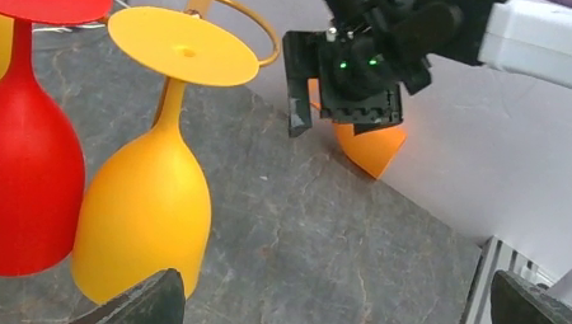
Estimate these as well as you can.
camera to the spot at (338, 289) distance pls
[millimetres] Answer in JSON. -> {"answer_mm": 666}
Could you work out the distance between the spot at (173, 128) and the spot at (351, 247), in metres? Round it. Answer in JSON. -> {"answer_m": 0.45}
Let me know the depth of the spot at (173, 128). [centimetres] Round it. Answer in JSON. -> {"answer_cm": 32}
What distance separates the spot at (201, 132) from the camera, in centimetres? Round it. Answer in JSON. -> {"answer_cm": 77}
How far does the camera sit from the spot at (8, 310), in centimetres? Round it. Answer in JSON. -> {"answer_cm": 51}
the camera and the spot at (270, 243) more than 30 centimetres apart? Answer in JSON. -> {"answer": true}
